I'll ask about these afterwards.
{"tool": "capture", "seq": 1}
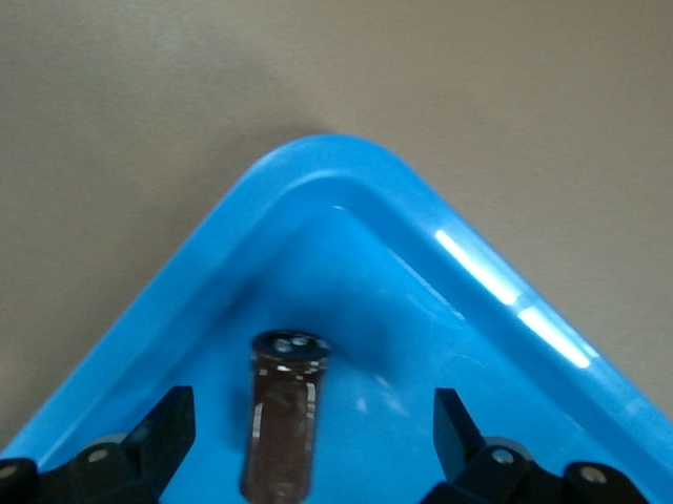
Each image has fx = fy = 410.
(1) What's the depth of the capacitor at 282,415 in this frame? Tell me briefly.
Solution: About 14.4 centimetres.
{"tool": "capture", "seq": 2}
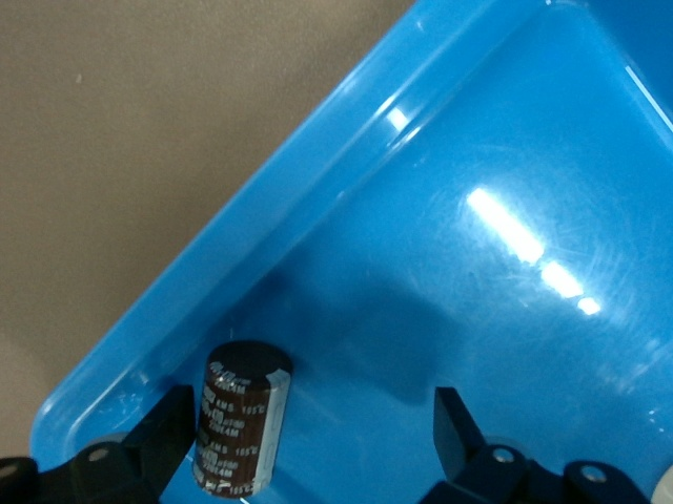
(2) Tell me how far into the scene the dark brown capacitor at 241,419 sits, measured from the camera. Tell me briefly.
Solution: About 13.3 centimetres from the camera.
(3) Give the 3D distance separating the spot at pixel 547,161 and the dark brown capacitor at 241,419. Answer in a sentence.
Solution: I get 13.2 centimetres.
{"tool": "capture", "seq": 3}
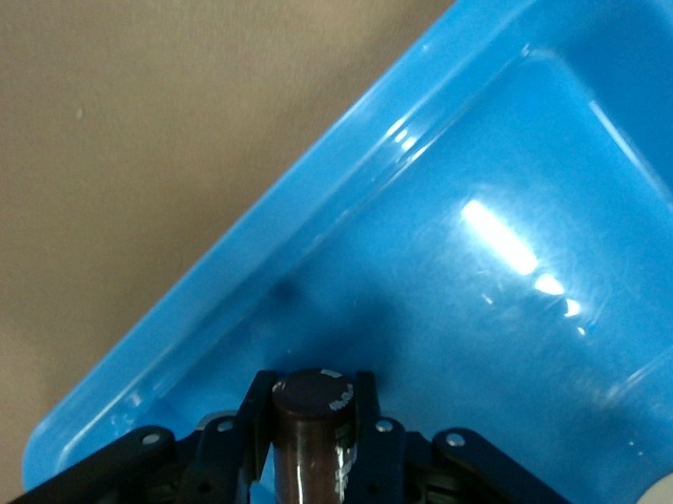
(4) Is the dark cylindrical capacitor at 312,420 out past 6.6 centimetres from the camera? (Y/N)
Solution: Y
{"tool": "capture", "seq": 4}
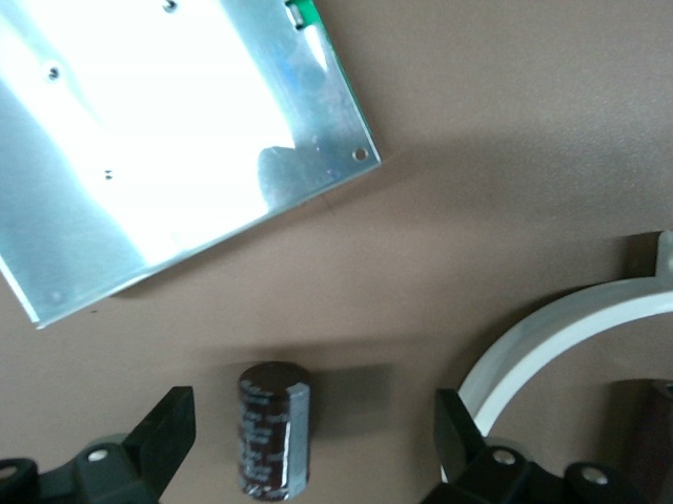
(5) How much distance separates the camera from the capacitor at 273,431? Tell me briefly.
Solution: 15.1 centimetres or so.
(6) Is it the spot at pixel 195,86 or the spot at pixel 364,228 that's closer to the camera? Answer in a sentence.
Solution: That would be the spot at pixel 195,86.
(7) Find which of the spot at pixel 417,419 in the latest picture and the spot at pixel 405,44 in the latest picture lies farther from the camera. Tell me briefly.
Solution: the spot at pixel 417,419 in the latest picture
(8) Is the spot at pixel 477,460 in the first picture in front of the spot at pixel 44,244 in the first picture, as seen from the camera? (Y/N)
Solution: Y
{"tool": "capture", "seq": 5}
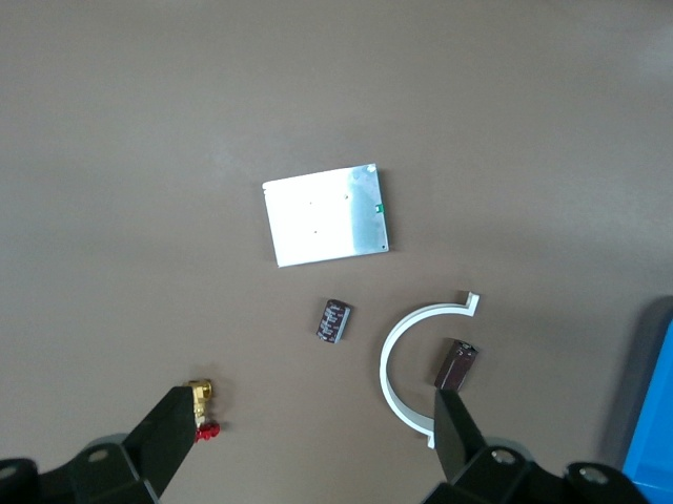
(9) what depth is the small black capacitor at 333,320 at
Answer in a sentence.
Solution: I'd say 48.7 centimetres.
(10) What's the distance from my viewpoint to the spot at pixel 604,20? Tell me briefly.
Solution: Looks like 43.5 centimetres.
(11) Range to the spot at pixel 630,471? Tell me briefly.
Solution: Roughly 46.6 centimetres from the viewpoint.
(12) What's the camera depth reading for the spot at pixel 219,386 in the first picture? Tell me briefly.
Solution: Roughly 17.0 centimetres from the viewpoint.
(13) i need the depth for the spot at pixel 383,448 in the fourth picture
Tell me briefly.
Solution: 18.2 centimetres or so.
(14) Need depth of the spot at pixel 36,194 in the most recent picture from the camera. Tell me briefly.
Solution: Estimated at 54.1 centimetres.
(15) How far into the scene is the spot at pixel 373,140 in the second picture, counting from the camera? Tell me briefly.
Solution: Estimated at 11.4 centimetres.
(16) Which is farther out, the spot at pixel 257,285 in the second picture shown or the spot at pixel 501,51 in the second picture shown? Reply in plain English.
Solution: The spot at pixel 257,285 in the second picture shown, I'd say.
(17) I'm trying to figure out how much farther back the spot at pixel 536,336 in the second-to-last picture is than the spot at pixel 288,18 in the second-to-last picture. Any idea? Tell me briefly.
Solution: by 3.4 centimetres
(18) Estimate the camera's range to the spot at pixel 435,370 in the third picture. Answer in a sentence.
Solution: It's 15.7 centimetres away.
